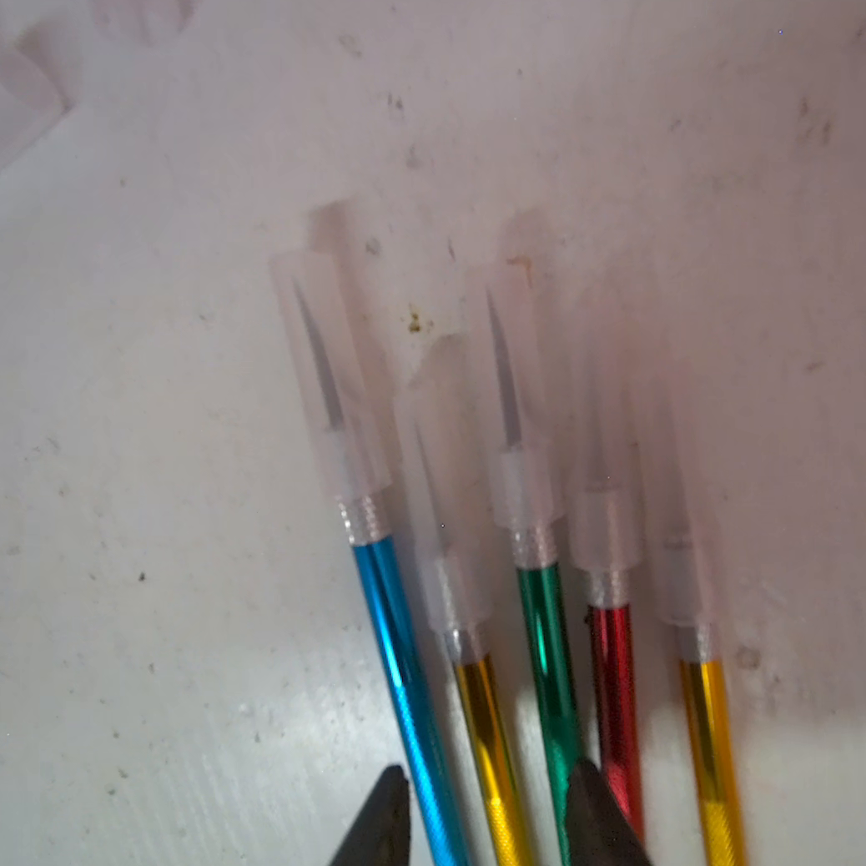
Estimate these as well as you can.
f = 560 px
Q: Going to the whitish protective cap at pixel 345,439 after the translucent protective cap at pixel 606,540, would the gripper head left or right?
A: Left
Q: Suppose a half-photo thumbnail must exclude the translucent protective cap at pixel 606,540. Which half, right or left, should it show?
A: Left
